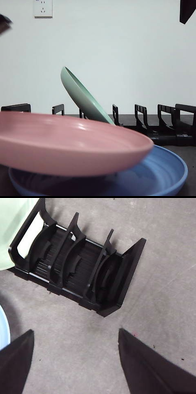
How far from the camera would you say the rack at [77, 264] is?
A. 1718 millimeters
B. 362 millimeters
C. 3745 millimeters
D. 788 millimeters
=> B.
Is the robot's tool lined up with the rack at [77, 264], allowing 40 millimeters of error?
A. Yes
B. No
=> A.
